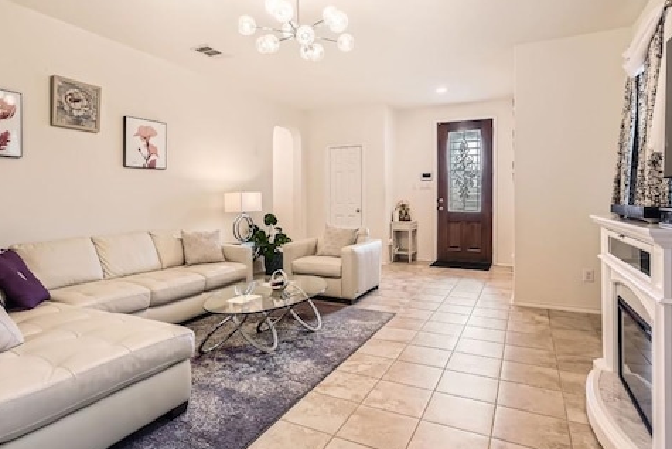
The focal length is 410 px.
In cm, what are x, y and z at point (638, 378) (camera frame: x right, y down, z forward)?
(142, 72, 208)

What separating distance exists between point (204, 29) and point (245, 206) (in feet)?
6.89

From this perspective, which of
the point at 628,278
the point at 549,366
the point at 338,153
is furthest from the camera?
the point at 338,153

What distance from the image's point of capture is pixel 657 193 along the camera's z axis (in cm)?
265

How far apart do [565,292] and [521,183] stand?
1127 mm

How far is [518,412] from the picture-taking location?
2.26 metres

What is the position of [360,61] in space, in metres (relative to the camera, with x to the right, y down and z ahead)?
(0.25, -1.79, 4.45)

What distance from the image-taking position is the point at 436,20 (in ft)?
11.1

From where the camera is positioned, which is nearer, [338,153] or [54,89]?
[54,89]

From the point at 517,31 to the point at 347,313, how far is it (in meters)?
3.00

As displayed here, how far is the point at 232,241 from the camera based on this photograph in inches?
212

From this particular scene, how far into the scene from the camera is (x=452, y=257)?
6951mm

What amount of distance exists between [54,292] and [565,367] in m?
3.51

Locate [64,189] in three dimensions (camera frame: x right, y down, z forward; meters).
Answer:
(-2.33, -0.31, 3.39)

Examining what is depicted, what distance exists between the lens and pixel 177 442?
1.92m

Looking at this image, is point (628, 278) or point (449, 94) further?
point (449, 94)

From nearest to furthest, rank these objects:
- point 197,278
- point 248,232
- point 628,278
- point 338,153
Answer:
point 628,278
point 197,278
point 248,232
point 338,153

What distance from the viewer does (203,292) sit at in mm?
3710

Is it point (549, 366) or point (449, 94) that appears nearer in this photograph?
point (549, 366)

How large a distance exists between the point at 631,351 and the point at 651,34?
203 centimetres

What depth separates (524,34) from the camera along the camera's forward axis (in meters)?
3.78

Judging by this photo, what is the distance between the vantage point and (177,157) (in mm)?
4506

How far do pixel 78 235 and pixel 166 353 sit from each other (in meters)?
2.15
